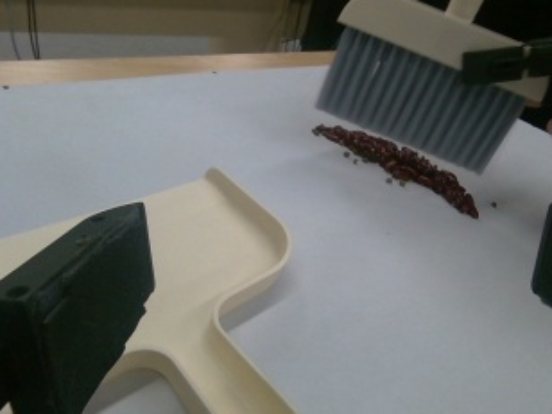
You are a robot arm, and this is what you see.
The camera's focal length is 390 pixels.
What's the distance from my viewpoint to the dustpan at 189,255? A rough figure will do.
It's roughly 0.22 meters from the lens.
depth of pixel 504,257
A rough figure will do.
Somewhere near 0.28 meters.
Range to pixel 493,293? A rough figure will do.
The depth is 0.25 meters.
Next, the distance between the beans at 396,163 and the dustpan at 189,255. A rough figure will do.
About 0.22 meters apart.
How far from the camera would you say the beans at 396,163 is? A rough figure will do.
Somewhere near 0.36 meters.
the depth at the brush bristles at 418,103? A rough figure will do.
0.29 meters or so.
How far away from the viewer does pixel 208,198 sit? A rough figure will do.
About 0.26 meters.
